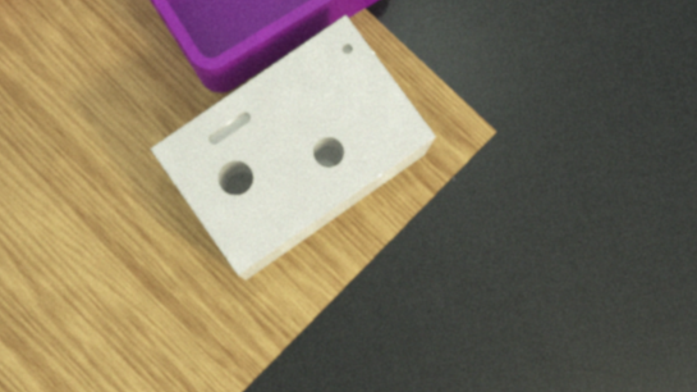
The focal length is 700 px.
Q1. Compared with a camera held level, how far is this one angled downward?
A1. about 79 degrees

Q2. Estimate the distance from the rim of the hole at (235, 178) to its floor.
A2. about 3.3 cm

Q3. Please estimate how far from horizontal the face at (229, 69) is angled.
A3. about 89 degrees

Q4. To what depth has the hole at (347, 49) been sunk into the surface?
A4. about 0.4 cm

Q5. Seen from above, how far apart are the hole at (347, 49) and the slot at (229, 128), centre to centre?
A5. about 7.9 cm

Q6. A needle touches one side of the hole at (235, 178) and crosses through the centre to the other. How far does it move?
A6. about 2.0 cm

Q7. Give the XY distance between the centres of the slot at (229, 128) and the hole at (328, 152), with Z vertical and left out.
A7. about 5.6 cm

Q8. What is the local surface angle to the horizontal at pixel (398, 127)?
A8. about 0 degrees

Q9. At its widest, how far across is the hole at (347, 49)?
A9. about 0.6 cm

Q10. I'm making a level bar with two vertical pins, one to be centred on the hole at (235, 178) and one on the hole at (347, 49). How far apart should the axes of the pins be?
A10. about 9.5 cm

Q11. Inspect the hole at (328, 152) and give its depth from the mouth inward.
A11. about 2.1 cm

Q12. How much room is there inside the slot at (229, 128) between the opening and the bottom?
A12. about 0.3 cm

